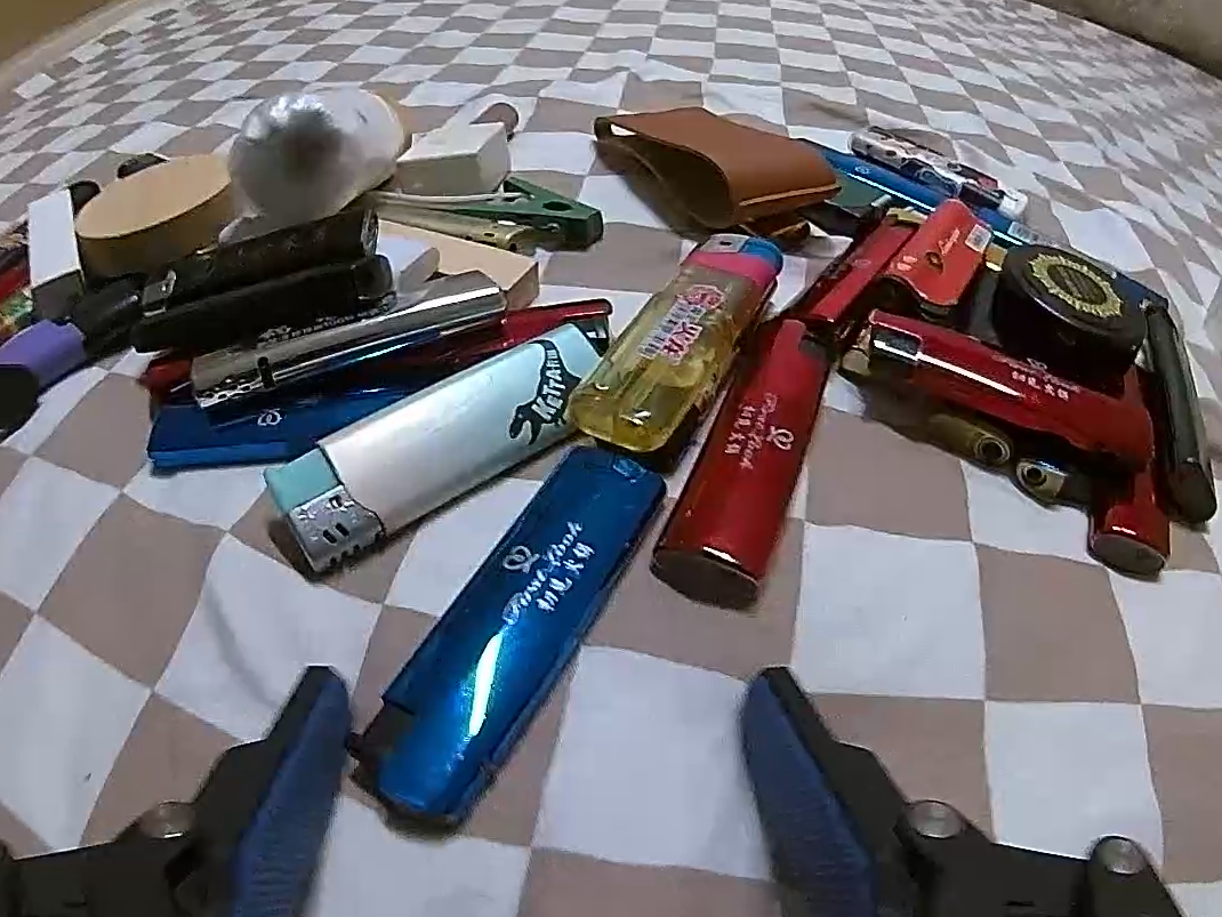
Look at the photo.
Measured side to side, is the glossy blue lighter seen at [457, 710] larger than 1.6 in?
Nope.
